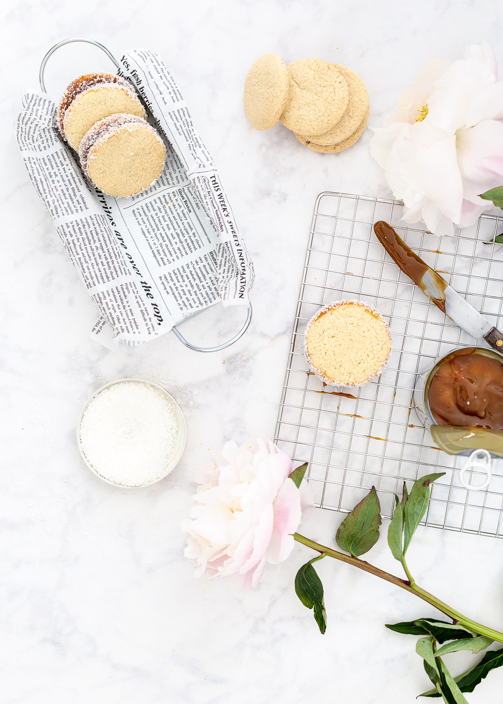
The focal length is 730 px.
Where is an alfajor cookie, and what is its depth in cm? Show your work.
Location: (122, 155)
Endpoints: (80, 145), (163, 164)
Size in pixels = √((163 - 80)² + (164 - 145)²) = 85 px
Physical size ≈ 5.7 cm
Depth = focal length · physical size / size in pixels = 730 · 5.7 / 85 = 49.0 cm
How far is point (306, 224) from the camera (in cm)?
53.5
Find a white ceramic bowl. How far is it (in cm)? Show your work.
Location: (174, 457)
Endpoints: (77, 429), (185, 438)
Size in pixels = √((185 - 77)² + (438 - 429)²) = 108 px
Physical size ≈ 7.8 cm
Depth = focal length · physical size / size in pixels = 730 · 7.8 / 108 = 52.7 cm
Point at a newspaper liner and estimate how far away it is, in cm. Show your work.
Location: (146, 226)
Endpoints: (44, 93), (190, 313)
Size in pixels = √((190 - 44)² + (313 - 93)²) = 264 px
Physical size ≈ 18.6 cm
Depth = focal length · physical size / size in pixels = 730 · 18.6 / 264 = 51.4 cm
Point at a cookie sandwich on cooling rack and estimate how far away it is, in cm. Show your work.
Location: (347, 343)
Endpoints: (337, 301), (357, 386)
Size in pixels = √((357 - 337)² + (386 - 301)²) = 87 px
Physical size ≈ 6.0 cm
Depth = focal length · physical size / size in pixels = 730 · 6.0 / 87 = 50.3 cm
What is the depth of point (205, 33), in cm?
53.6
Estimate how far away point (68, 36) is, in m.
0.536
